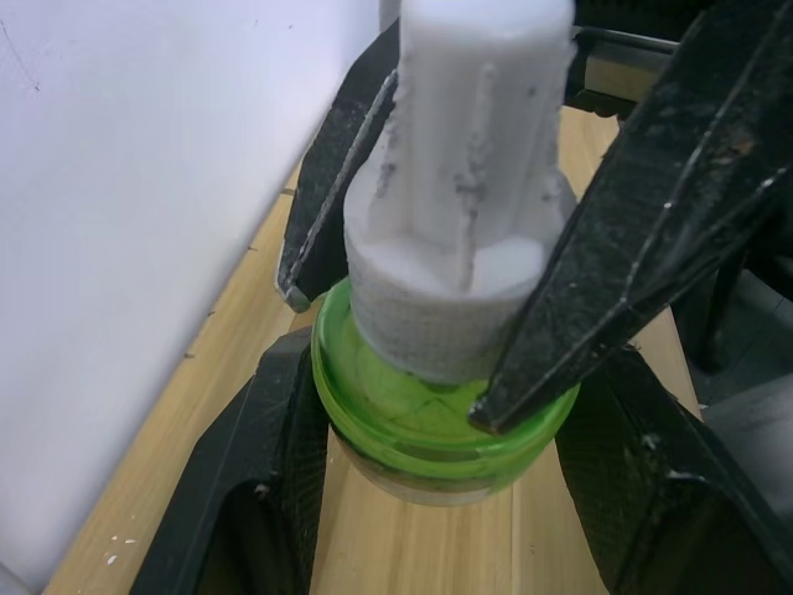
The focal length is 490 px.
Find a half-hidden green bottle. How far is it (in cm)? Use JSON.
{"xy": [403, 428], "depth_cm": 6.6}
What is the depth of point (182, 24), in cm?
24.9
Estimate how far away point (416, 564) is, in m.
0.206
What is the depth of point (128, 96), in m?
0.218
